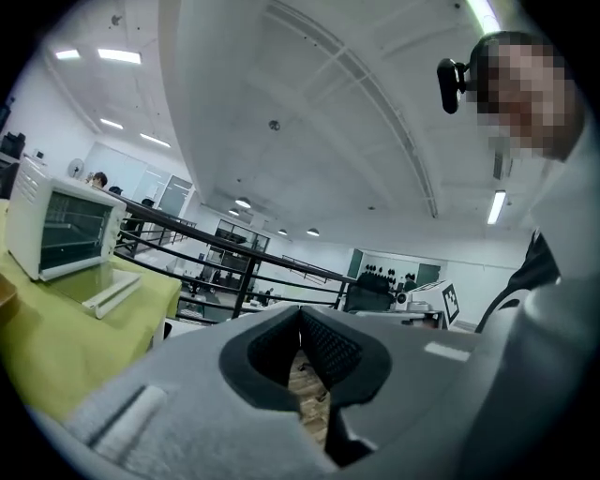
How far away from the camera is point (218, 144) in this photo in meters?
2.78

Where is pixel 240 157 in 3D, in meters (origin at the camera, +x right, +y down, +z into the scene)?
(-1.612, -2.190, 3.452)

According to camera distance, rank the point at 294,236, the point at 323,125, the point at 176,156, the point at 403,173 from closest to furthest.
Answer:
the point at 323,125, the point at 403,173, the point at 176,156, the point at 294,236

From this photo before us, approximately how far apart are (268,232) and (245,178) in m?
3.01

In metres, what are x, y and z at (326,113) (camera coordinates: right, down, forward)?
(0.489, -2.181, 2.010)

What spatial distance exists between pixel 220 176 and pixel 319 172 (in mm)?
3446

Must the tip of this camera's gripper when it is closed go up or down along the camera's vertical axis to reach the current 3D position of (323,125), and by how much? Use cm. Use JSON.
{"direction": "up", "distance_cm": 217.1}

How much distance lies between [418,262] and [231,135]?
7.86 metres

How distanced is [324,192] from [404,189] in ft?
7.46

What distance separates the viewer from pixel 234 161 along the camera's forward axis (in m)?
3.63

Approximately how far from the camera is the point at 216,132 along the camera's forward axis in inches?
89.56

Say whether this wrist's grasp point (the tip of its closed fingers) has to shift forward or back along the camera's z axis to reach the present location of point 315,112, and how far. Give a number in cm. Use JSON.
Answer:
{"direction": "forward", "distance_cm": 193.1}

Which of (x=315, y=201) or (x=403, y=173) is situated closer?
(x=403, y=173)

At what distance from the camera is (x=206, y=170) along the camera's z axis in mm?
3345

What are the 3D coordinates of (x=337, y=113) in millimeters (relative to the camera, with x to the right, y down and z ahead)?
(678, -2148, 1957)

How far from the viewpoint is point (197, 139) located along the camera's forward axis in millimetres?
1968

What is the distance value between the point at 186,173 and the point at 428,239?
8.82 meters

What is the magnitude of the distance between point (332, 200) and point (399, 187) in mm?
2069

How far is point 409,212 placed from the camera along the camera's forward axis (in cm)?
386.5

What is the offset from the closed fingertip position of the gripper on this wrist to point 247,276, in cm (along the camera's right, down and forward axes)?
(-48.9, 30.7, 113.4)

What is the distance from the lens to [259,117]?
2.27m

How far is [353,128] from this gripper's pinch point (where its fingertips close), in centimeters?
306.1

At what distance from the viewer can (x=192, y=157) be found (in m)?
2.34

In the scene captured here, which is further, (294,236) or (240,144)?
(294,236)

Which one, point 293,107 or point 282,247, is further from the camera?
point 282,247

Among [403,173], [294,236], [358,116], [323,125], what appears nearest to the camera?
[358,116]

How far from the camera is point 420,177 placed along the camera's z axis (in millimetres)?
2397
